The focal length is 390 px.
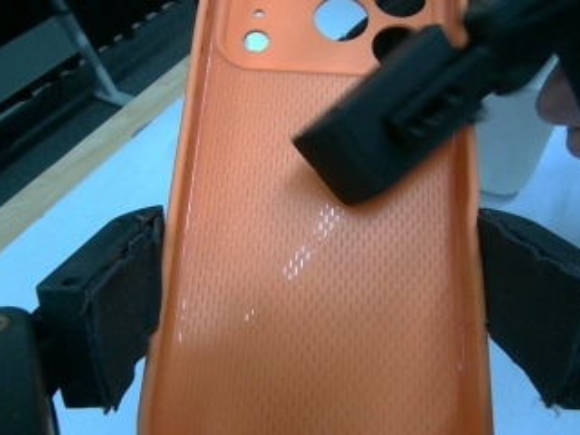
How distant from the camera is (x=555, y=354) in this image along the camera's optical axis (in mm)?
64

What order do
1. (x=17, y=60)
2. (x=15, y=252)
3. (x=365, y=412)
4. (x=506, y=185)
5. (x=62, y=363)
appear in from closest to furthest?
(x=62, y=363)
(x=365, y=412)
(x=506, y=185)
(x=15, y=252)
(x=17, y=60)

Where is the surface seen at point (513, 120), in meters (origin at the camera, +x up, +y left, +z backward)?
(0.057, -0.131, -0.231)

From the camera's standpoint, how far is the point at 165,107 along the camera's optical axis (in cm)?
48.6

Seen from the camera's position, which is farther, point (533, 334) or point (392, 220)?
point (392, 220)

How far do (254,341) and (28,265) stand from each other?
32.5 centimetres

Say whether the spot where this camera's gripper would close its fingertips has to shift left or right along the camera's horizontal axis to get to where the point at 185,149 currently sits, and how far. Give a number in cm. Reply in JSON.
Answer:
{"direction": "left", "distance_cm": 3.2}

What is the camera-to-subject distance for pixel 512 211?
10.91 inches

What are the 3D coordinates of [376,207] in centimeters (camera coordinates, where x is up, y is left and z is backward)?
(0.2, -2.0, -9.4)

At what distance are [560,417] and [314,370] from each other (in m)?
0.182

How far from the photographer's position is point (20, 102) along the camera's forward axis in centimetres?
181.1

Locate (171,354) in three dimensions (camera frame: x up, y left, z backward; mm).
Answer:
(-30, 26, -86)

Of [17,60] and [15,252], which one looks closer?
[15,252]

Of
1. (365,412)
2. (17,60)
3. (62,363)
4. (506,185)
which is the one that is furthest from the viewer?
(17,60)

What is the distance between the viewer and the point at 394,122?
88 millimetres

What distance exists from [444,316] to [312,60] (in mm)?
73

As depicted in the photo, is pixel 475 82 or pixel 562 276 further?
pixel 475 82

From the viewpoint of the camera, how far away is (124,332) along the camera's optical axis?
70 mm

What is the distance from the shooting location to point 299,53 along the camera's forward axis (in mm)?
107

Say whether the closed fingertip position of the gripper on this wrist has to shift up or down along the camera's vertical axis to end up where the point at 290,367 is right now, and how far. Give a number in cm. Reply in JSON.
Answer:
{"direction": "down", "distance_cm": 2.5}

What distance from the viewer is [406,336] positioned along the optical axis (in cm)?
8.7

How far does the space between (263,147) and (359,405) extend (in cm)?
6.3

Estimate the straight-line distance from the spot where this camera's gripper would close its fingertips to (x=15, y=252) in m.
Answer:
0.340

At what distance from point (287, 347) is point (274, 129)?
5.3 centimetres

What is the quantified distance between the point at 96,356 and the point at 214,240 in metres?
0.037

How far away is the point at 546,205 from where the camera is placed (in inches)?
10.83

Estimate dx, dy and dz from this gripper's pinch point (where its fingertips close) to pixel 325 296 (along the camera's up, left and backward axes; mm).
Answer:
(-10, -1, 24)
